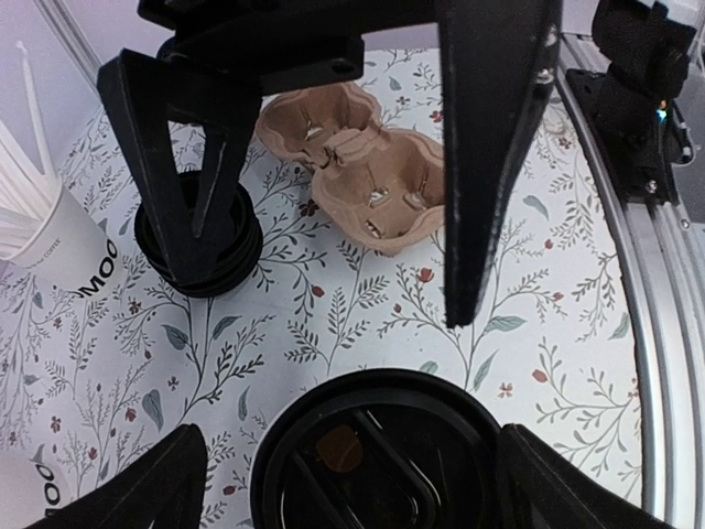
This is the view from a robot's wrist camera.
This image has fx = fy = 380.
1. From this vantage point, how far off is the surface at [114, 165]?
41.6 centimetres
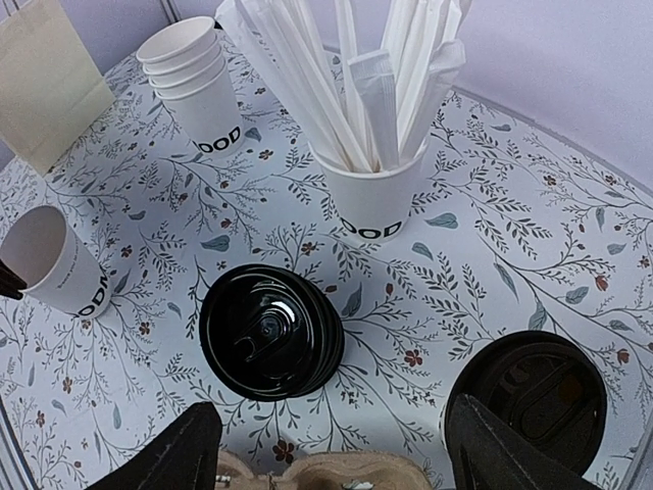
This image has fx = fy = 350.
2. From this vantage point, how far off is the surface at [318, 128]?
22.1 centimetres
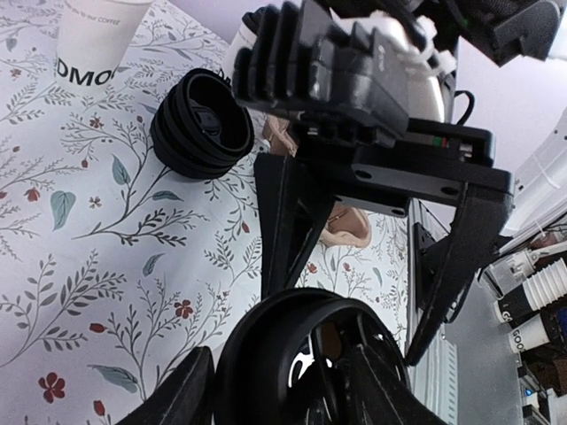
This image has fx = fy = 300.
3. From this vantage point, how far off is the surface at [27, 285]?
13.5 centimetres
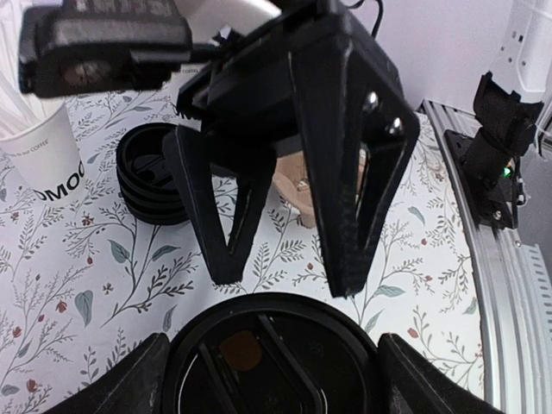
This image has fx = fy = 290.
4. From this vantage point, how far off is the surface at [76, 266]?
22.9 centimetres
